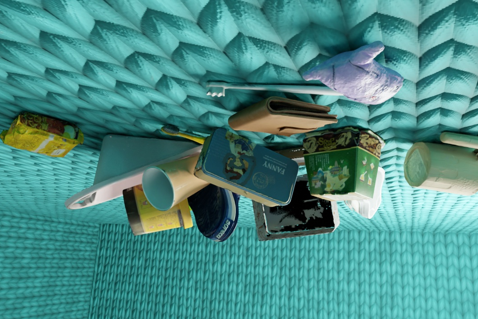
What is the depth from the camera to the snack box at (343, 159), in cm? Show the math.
Edge pixels: (303, 143), (383, 143)
True span across the line of sight ≈ 13.6 cm
Span in pixels = 383 − 303 = 80 px
Focal length ≈ 410 px
Distance = focal length × true span / span in pixels = 410 × 13.6 / 80 = 69.7 cm
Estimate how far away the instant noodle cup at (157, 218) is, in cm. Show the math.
Edge pixels: (125, 209), (190, 209)
True span across the line of sight ≈ 12.7 cm
Span in pixels = 190 − 125 = 65 px
Distance = focal length × true span / span in pixels = 410 × 12.7 / 65 = 80.1 cm
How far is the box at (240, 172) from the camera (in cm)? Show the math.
Edge pixels: (201, 149), (294, 186)
True span across the line of sight ≈ 17.5 cm
Span in pixels = √((294 − 201)² + (186 − 149)²) = 100 px
Distance = focal length × true span / span in pixels = 410 × 17.5 / 100 = 71.8 cm
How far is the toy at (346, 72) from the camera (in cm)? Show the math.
Edge pixels: (305, 80), (381, 42)
True span across the line of sight ≈ 8.8 cm
Span in pixels = √((381 − 305)² + (80 − 42)²) = 85 px
Distance = focal length × true span / span in pixels = 410 × 8.8 / 85 = 42.4 cm
